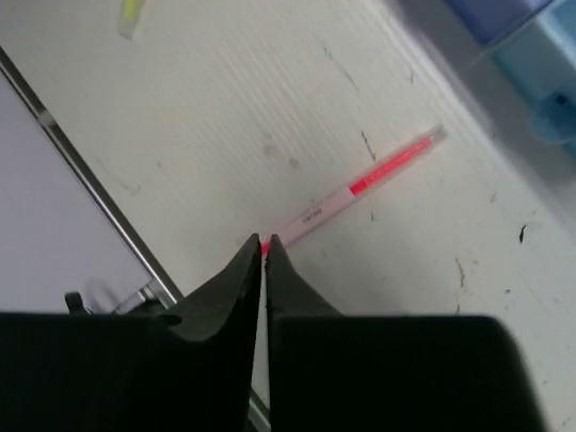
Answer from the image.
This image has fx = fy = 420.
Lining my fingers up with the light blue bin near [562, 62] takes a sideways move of 9 centimeters to the right.
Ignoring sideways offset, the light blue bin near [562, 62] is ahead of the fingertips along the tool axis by 3 centimeters.
